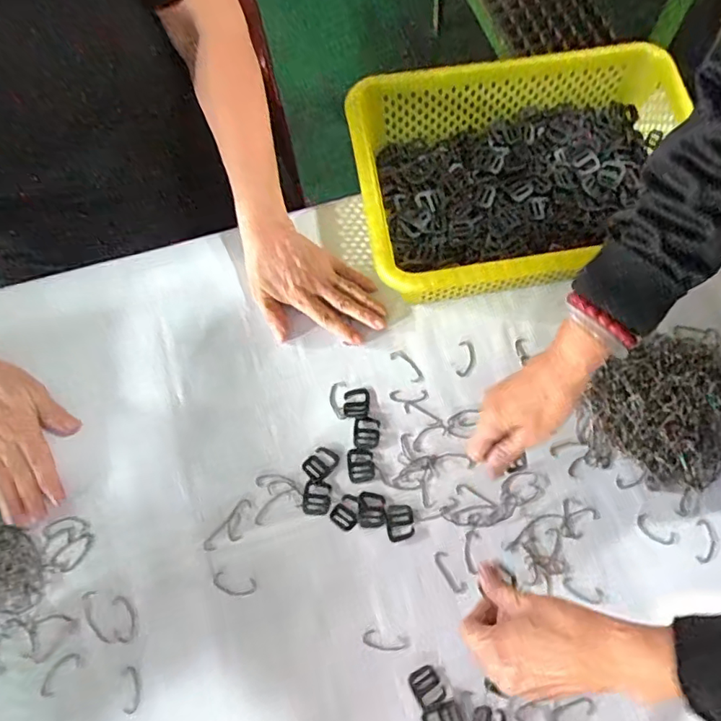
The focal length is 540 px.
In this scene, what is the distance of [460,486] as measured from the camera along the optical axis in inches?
20.04

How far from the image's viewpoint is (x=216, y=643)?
473 mm

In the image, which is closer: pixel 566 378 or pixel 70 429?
pixel 566 378

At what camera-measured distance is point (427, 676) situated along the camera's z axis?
17.68 inches

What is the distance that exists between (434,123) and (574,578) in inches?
20.35

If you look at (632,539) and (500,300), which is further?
(500,300)

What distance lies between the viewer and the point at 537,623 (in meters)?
0.345

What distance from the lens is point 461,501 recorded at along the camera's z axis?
504mm

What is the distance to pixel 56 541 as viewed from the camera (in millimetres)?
518

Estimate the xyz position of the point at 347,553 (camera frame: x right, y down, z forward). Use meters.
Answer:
(-0.011, 0.177, 0.490)

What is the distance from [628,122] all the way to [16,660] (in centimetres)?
83.8

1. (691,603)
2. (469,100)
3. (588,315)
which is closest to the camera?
(588,315)

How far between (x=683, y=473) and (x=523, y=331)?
0.209 m

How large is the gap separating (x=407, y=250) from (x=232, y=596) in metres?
0.381

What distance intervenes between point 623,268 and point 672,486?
24.2 cm

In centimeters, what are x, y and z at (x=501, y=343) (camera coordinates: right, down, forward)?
(15.0, -1.7, 56.4)

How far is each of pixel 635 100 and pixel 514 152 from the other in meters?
0.171

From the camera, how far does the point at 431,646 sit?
45.8 cm

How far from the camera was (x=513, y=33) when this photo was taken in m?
1.340

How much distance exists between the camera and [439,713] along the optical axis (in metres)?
0.438

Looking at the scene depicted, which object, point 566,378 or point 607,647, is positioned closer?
point 607,647

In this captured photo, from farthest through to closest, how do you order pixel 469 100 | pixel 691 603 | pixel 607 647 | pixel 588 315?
pixel 469 100 > pixel 691 603 > pixel 588 315 > pixel 607 647

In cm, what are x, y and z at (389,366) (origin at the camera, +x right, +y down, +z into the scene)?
(3.1, 0.7, 56.0)
